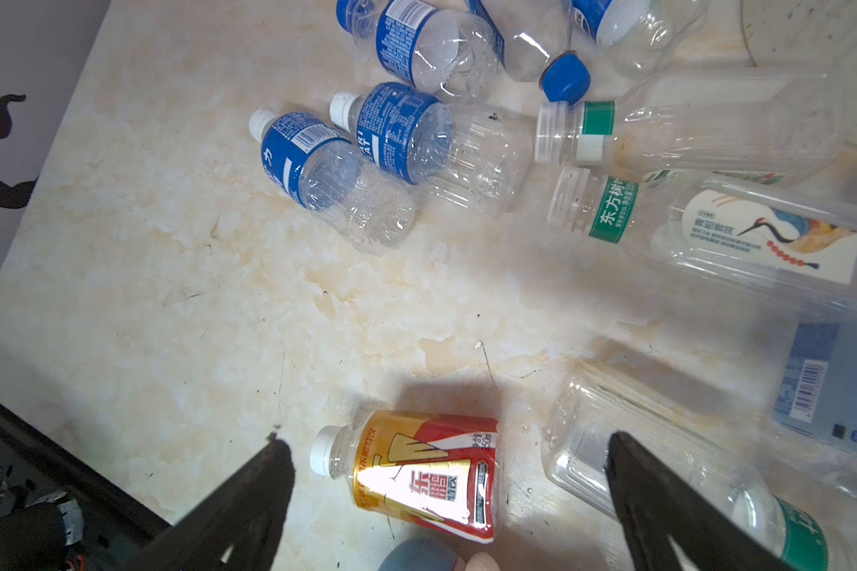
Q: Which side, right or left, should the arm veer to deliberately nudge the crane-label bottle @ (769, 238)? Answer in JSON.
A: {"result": "right"}
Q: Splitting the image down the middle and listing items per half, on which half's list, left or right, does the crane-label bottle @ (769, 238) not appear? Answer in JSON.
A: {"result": "left"}
